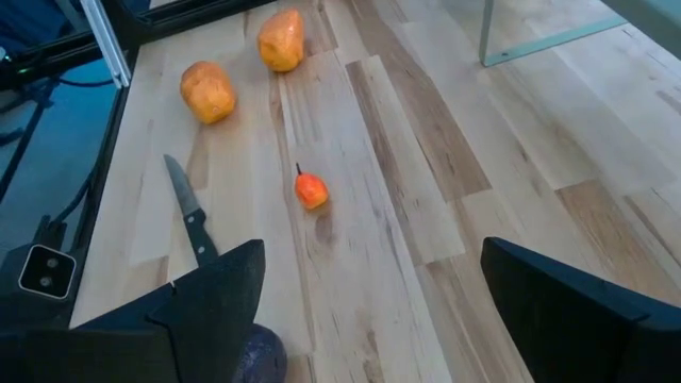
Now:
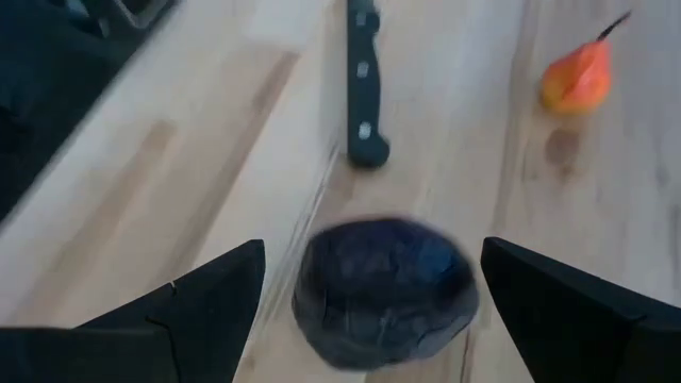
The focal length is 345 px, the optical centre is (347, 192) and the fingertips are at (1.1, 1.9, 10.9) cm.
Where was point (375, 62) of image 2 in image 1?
[207, 239]
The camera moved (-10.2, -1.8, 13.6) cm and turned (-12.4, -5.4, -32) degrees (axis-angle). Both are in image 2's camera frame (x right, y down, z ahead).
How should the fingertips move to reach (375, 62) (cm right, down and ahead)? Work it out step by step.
Same point in image 1: (207, 239)
Lens distortion: small
Without the rotation = (207, 239) rotated by (12.4, 5.4, 32) degrees = (257, 96)
Parallax in x = 257 - 375 = -118 px
Pixels from centre = 257 - 347 = -90 px
Depth = (focal length · move right - pixels from centre · move ahead) / parallax = (345 · (-10.2) - (-90) · 13.6) / (-118) = (-3519 - (-1224)) / (-118) = -2295 / (-118) = 19.4 cm
Right of the camera = (x - centre x) · depth / focal length = (375 - 347) · 19.4 / 345 = 1.6 cm
Down from the camera = (y - centre y) · depth / focal length = (62 - 192) · 19.4 / 345 = -7.3 cm
From the fingertips = (right, down, depth) - fingertips = (1.6, -7.3, 19.4) - (1.1, 1.9, 10.9) = (0.5, -9.2, 8.5) cm
Between the fingers? no
